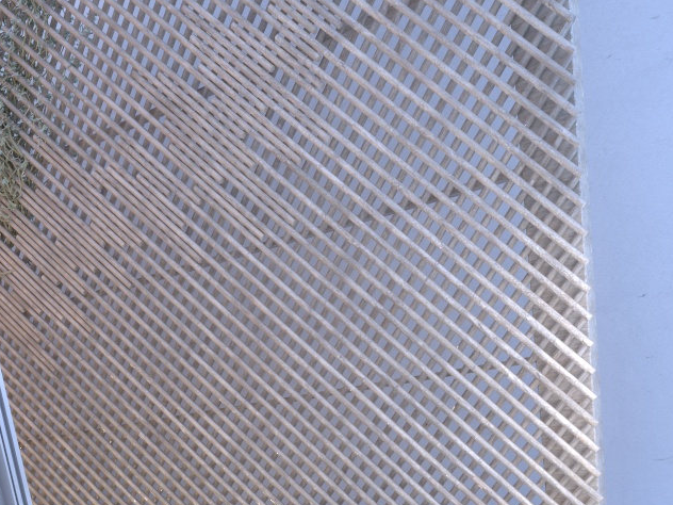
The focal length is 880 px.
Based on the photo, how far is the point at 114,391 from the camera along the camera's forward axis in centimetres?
547

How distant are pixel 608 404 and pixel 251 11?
2.64 m

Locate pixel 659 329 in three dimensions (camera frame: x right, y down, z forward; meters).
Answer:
(1.68, 0.38, 4.89)

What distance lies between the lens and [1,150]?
593cm

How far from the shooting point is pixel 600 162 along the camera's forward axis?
5.17 metres

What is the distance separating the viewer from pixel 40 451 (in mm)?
5880

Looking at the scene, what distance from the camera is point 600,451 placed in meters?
4.13

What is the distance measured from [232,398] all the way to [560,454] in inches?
74.5

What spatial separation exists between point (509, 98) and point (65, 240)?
2600mm

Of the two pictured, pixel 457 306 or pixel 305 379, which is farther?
pixel 305 379

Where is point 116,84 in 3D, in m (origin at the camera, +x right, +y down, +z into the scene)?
(-1.17, -0.81, 5.48)

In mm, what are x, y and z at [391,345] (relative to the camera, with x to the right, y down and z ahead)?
(276, 426, 4609)

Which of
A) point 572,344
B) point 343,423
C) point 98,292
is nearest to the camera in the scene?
point 572,344

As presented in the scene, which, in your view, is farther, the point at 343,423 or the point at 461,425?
the point at 343,423

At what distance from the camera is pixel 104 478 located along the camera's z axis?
18.3 feet

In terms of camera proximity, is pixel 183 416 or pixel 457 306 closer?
pixel 457 306

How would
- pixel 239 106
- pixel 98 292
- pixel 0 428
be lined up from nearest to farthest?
pixel 0 428, pixel 239 106, pixel 98 292

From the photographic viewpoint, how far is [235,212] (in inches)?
199

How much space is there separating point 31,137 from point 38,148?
10 centimetres

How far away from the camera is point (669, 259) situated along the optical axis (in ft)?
16.1

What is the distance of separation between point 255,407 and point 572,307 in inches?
70.2

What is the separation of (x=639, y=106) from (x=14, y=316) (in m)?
3.75

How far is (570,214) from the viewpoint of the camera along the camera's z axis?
13.8 feet
